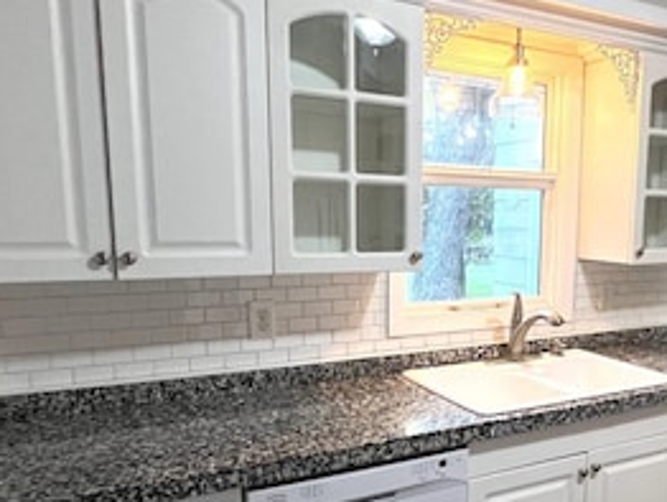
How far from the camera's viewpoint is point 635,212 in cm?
239

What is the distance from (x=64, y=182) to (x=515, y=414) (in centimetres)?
124

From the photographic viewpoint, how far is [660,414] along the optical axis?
6.75 feet

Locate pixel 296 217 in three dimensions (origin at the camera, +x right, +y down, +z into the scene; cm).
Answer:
(-8, -8, 195)

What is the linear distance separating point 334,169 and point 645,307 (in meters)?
1.64

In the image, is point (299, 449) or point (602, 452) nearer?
point (299, 449)

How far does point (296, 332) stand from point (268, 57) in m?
0.82

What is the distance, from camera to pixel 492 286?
2.58 m

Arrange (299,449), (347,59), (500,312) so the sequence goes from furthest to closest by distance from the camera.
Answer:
(500,312), (347,59), (299,449)

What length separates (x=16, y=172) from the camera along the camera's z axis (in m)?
1.69

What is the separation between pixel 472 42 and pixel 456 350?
1084 mm

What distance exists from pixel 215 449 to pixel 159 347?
0.50 metres

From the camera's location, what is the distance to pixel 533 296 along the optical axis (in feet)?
8.64

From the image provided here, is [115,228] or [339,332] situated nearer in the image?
[115,228]

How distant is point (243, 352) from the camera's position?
7.03 feet

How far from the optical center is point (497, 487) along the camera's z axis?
183 cm

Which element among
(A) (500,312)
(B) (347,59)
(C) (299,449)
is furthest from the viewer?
(A) (500,312)

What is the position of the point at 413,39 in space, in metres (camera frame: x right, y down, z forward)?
(0.24, -0.58, 1.98)

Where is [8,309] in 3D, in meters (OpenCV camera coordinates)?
(-0.79, 0.16, 1.95)

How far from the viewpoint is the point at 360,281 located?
2265mm

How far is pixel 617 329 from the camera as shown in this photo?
2736 millimetres

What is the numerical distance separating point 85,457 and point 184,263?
1.63 feet

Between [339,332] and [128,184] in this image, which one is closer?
[128,184]
